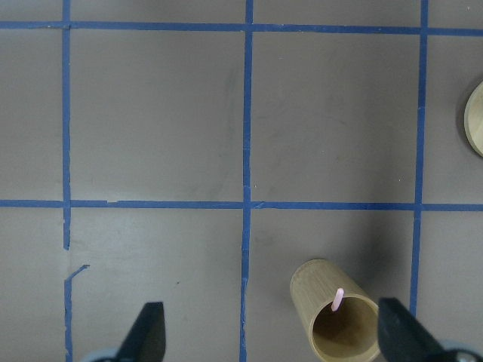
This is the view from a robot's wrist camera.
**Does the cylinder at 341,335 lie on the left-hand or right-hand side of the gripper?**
To bring the tool in line with the cylinder at 341,335, nudge it right.

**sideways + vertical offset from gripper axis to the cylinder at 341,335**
The sideways and vertical offset from the gripper's axis to the cylinder at 341,335 is 108 mm right and 160 mm down.

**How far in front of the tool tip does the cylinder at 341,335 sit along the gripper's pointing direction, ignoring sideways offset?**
The forward offset of the cylinder at 341,335 from the gripper's fingertips along the approach axis is 253 mm.

